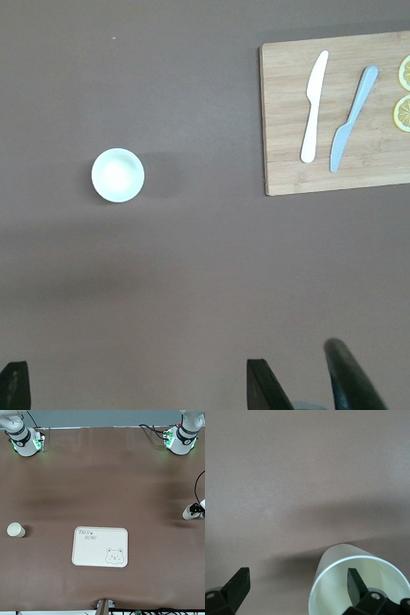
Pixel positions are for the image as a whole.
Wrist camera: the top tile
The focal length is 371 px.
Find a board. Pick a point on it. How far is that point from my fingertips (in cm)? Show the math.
Where the fingertips would meet: pixel (137, 365), depth ≈ 16.4 cm
Board: pixel (360, 110), depth ≈ 59.8 cm
Forward = object depth - fingertip depth = 59.8 - 16.4 = 43.4 cm
Right of the fingertips ≈ 33.5 cm
Down from the fingertips ≈ -25.6 cm
Distance = √(forward² + right² + down²) = √(43.4² + 33.5² + (-25.6)²) = 60.5 cm
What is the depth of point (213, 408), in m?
0.69
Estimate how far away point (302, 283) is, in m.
0.66
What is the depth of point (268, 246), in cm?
64.2
